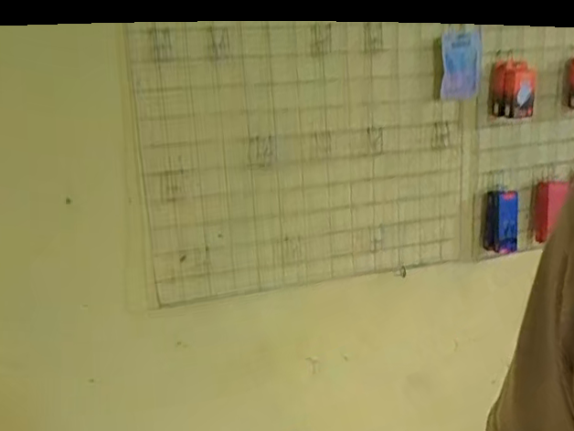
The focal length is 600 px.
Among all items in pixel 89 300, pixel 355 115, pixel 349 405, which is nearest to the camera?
pixel 89 300

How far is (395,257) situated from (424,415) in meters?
0.51

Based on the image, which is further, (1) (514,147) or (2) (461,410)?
(2) (461,410)

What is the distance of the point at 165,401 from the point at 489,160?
0.98 m

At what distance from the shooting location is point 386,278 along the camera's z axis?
1443mm

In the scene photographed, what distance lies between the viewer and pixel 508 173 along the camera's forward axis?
1461mm

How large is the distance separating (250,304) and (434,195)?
0.51 metres

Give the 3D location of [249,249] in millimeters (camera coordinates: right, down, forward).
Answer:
(-82, 76, 1322)

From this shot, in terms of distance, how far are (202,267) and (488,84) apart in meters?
0.80

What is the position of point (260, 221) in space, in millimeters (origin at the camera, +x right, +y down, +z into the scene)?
(-57, 13, 1310)

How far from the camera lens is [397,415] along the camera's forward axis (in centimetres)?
163.7

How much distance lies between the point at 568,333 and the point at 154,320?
113.9cm

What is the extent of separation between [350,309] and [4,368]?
77.9cm

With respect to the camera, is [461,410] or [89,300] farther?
[461,410]

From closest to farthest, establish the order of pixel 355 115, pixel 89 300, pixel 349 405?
pixel 89 300
pixel 355 115
pixel 349 405

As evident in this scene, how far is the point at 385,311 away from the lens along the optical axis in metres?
1.49

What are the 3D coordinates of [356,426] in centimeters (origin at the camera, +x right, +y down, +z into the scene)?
(18.6, 57.0, 161.5)

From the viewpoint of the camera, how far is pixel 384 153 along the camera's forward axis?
1408mm

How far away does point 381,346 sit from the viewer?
5.047 feet

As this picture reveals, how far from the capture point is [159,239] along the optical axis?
3.982ft

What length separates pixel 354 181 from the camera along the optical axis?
54.67 inches

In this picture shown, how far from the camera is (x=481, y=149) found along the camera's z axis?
1449 mm

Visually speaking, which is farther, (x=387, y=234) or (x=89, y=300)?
(x=387, y=234)
